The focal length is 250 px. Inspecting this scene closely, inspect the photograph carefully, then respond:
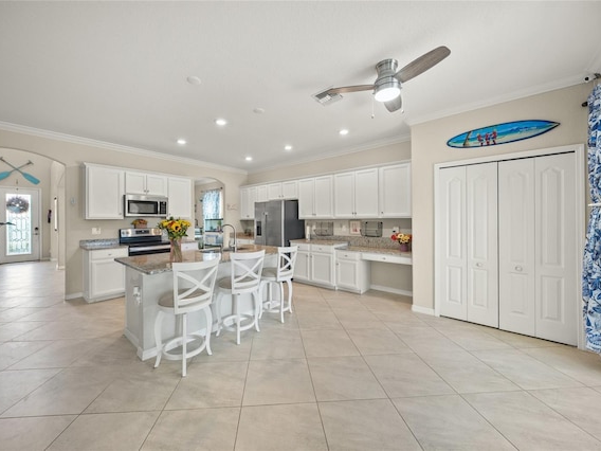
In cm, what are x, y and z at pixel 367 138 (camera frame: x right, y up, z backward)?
(116, 153, -445)

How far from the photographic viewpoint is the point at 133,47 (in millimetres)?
1971

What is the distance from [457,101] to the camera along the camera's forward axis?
10.1 feet

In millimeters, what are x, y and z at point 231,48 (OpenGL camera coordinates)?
(-568, 1437, -2021)

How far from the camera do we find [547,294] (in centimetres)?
281

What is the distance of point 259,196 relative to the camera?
247 inches

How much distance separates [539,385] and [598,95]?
2528 mm

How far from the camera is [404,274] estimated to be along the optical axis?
14.8 ft

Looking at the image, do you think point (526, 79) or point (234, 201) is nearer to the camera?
point (526, 79)

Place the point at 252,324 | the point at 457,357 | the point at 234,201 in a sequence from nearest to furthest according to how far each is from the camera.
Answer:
the point at 457,357, the point at 252,324, the point at 234,201

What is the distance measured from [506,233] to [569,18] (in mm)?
1987

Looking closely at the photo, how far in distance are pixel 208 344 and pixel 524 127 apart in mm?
4089

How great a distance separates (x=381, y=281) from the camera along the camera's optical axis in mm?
4765

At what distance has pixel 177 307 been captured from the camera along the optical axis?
85.3 inches

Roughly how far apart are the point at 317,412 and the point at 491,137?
11.3 ft

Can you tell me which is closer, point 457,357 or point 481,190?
point 457,357

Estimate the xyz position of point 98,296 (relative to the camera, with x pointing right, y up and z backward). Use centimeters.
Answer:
(-327, -115, -395)

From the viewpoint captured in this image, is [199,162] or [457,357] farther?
[199,162]

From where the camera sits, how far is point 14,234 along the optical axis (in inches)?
302

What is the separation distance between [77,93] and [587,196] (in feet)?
17.7

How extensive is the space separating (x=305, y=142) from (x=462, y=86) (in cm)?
247

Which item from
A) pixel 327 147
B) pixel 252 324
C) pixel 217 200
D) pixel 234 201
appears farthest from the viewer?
pixel 217 200

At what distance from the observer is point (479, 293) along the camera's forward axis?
321 centimetres
